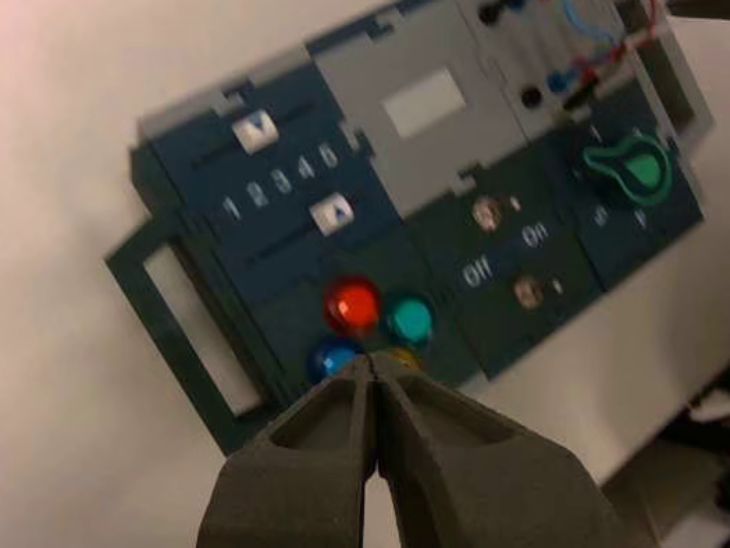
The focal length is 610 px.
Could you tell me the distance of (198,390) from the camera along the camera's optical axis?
29.7 centimetres

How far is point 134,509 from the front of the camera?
1.183 feet

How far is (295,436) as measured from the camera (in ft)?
0.305

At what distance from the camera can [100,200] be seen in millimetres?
362

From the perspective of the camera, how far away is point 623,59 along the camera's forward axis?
1.302 ft

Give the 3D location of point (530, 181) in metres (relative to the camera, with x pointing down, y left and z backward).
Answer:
(-0.056, -0.099, -0.371)

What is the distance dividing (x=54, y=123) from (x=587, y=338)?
412mm

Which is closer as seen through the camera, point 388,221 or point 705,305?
point 388,221

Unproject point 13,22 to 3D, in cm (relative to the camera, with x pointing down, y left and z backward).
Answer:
(-15.2, 21.2, -34.9)

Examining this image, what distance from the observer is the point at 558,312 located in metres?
0.375

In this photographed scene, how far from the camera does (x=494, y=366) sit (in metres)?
0.355

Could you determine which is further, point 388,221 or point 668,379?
point 668,379

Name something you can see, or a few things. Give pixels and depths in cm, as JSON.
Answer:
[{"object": "green button", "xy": [409, 319], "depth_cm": 32.7}]

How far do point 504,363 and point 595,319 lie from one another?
0.168m

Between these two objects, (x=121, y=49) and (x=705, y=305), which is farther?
(x=705, y=305)

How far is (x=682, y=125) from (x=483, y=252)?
7.66 inches

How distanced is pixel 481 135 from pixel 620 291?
219mm

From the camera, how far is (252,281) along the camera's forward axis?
30.7 centimetres
